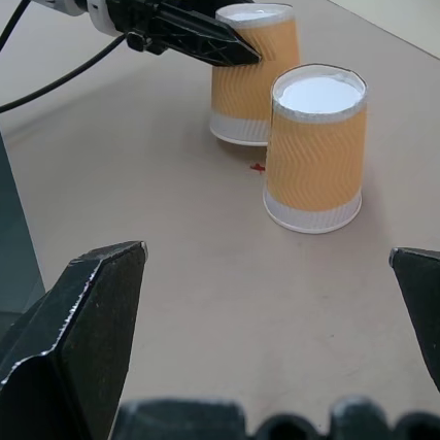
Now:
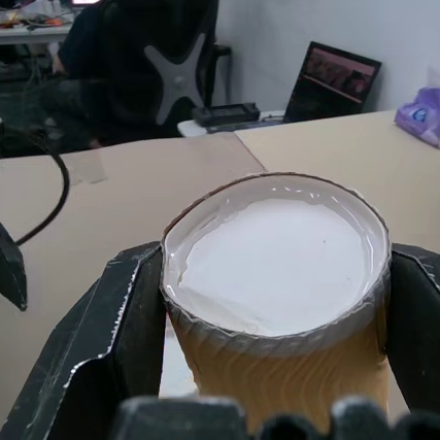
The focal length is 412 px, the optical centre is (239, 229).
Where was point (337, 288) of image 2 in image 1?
out of view
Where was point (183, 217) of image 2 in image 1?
moved
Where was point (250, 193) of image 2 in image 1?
moved
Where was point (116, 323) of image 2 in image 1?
on the gripper
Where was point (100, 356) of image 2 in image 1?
on the gripper
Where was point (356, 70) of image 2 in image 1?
out of view
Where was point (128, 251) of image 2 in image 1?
on the gripper
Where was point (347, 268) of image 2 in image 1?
out of view
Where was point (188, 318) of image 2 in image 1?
moved
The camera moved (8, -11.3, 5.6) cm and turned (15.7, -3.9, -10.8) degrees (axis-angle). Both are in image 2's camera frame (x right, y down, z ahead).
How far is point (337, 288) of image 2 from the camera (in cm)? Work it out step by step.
Match in image 1: out of view, so can't triangulate
Depth by eye ≈ 8.5 cm
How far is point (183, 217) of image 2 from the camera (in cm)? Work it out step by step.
Match in image 1: it moved, so can't triangulate
Depth by eye ≈ 10.9 cm
